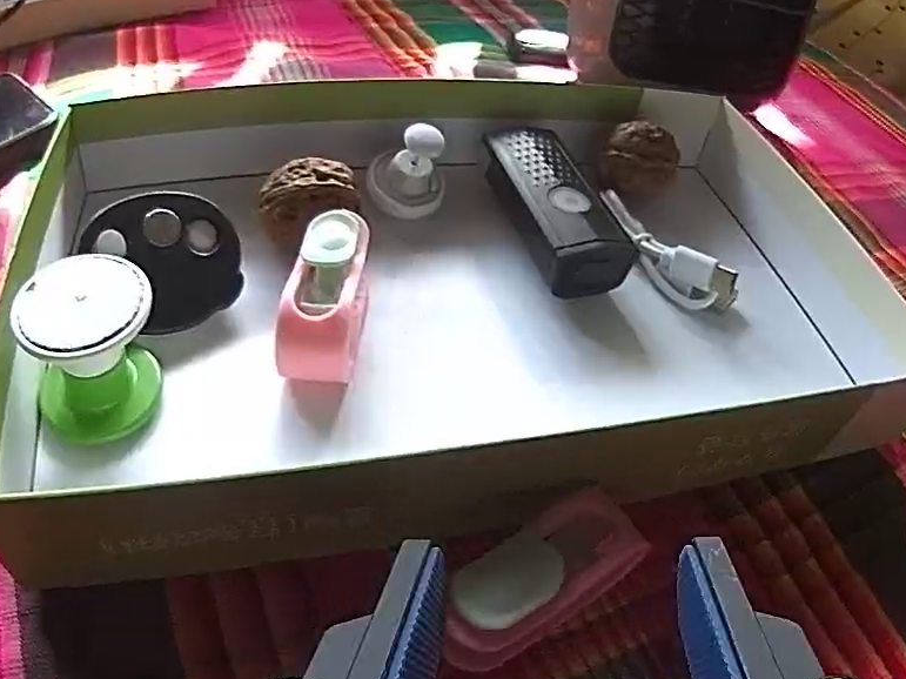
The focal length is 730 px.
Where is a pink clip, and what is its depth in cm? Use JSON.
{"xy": [327, 294], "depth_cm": 17.4}
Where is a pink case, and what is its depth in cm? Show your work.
Location: (582, 517)
Edge pixels: (506, 541), (561, 621)
Size in pixels = √((561 − 506)² + (621 − 541)²) = 97 px
Real size ≈ 1.9 cm
Distance = focal length × real size / size in pixels = 730 × 1.9 / 97 = 14.3 cm
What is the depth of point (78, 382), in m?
0.140
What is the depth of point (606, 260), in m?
0.208
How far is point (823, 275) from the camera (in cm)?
23.2
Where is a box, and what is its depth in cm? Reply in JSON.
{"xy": [490, 395], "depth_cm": 18.7}
